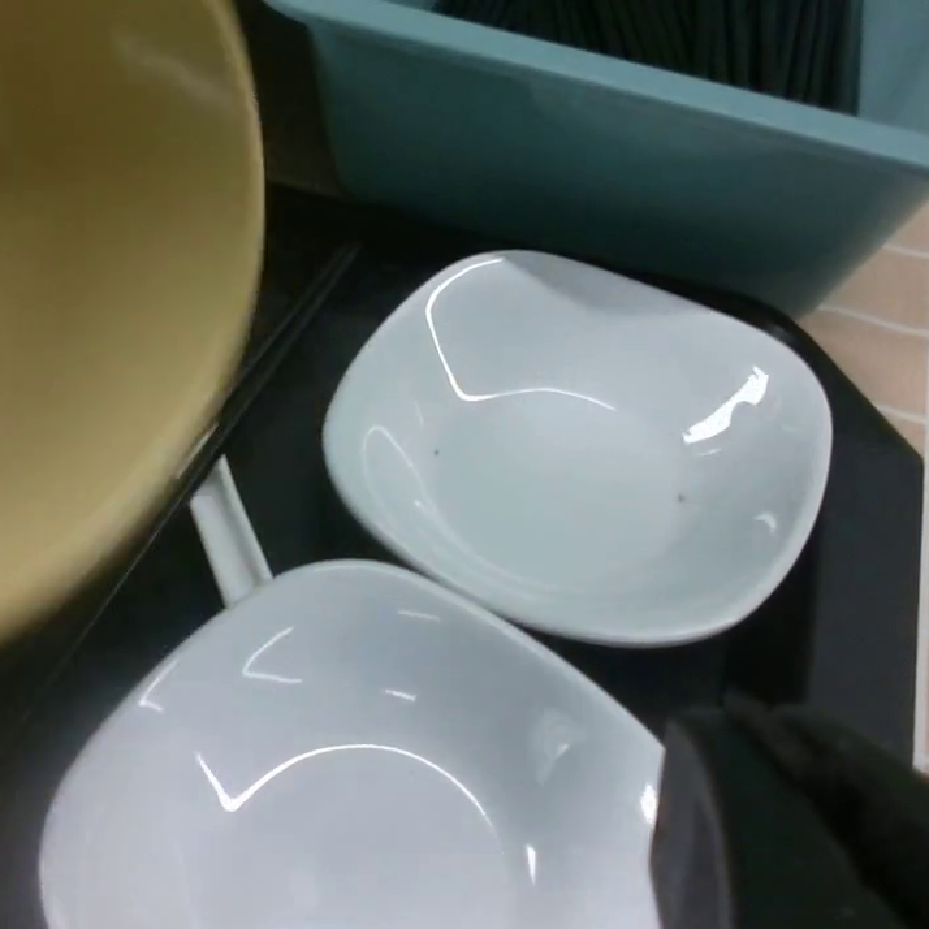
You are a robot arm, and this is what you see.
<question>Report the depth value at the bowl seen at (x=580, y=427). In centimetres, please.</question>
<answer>37.3</answer>
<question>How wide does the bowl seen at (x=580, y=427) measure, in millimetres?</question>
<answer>135</answer>
